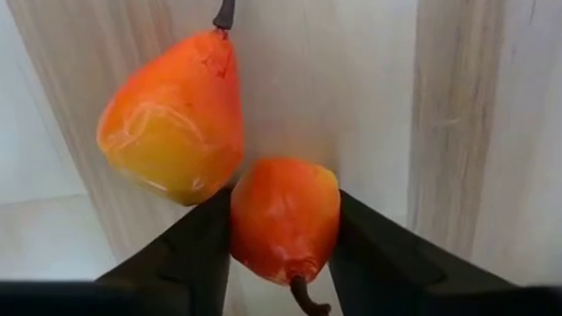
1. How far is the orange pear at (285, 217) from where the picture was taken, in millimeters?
84
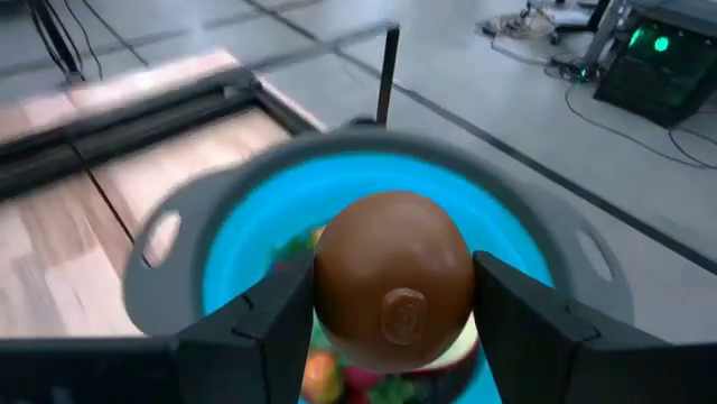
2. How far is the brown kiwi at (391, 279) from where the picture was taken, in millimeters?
89
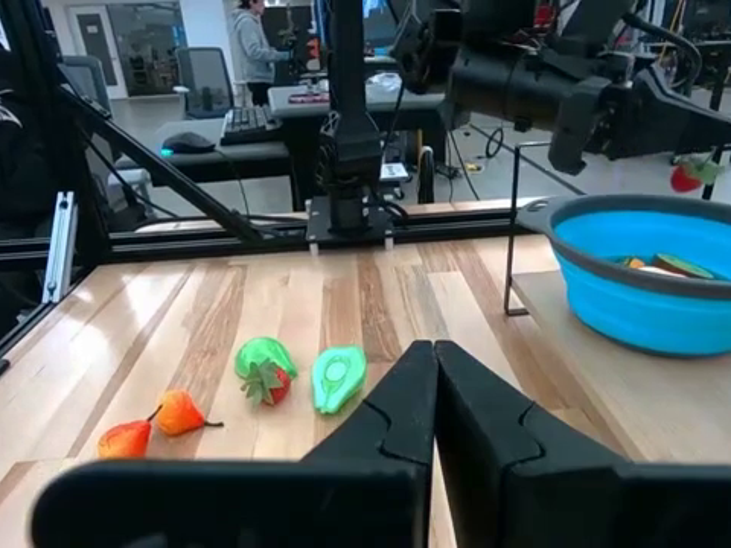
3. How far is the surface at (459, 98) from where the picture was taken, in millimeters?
399
